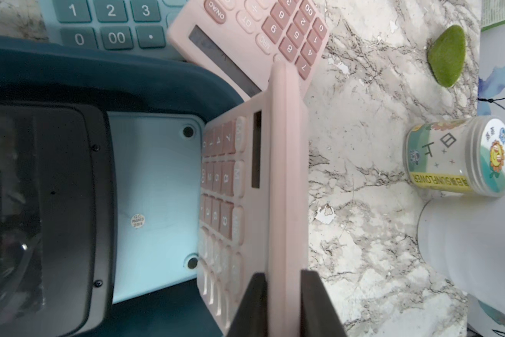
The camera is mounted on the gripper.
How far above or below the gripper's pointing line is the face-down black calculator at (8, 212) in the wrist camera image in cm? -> up 0.8 centimeters
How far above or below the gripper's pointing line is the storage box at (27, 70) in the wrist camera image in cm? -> up 6.0 centimeters
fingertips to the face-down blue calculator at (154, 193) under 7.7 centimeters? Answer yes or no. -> no
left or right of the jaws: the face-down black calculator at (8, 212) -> left
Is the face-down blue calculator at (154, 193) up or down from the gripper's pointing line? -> down
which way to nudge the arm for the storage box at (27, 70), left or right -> left
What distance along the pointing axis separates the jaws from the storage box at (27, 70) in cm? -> 6.8 centimeters
